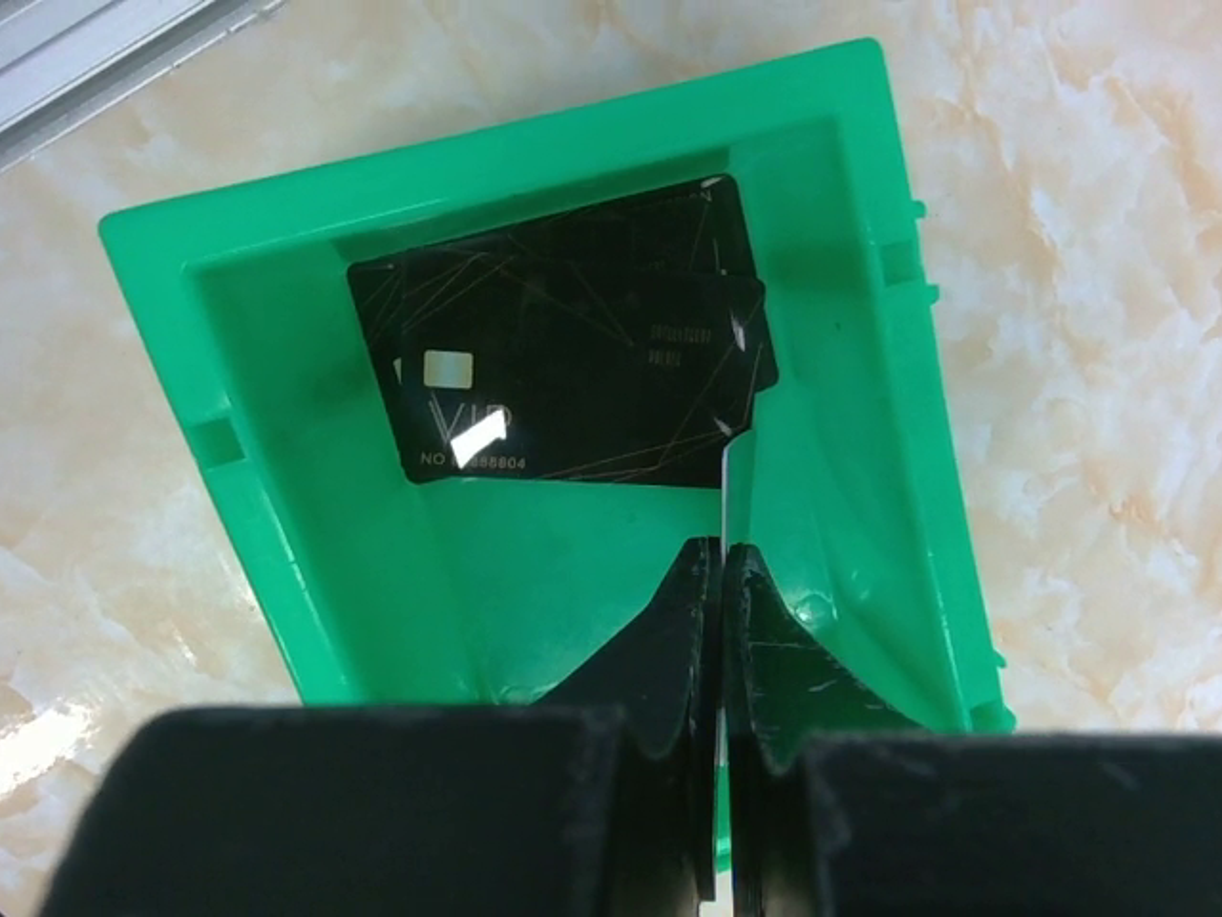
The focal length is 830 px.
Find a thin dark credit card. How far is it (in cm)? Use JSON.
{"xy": [579, 371], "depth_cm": 19.4}
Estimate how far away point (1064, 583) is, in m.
0.248
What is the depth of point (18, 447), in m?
0.190
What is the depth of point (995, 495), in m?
0.237
